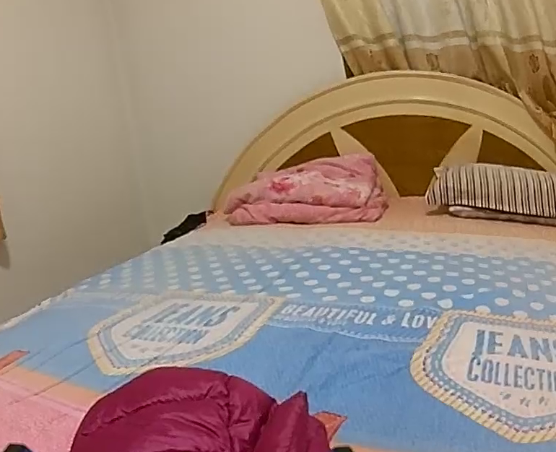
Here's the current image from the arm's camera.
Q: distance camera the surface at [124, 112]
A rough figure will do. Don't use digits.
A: Two hundred thirty-seven centimetres.
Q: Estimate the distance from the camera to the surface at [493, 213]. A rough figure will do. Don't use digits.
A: One hundred forty-three centimetres.
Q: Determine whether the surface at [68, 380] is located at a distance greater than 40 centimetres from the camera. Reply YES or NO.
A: YES.
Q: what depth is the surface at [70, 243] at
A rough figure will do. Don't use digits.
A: One hundred ninety-eight centimetres.
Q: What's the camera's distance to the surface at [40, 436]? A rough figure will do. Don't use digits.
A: Forty-four centimetres.
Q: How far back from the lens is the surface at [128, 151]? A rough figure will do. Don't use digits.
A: Two hundred thirty-nine centimetres.
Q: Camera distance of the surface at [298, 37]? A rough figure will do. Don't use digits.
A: One hundred ninety-six centimetres.
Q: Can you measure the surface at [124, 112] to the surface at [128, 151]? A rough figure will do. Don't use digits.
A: Twenty-three centimetres.
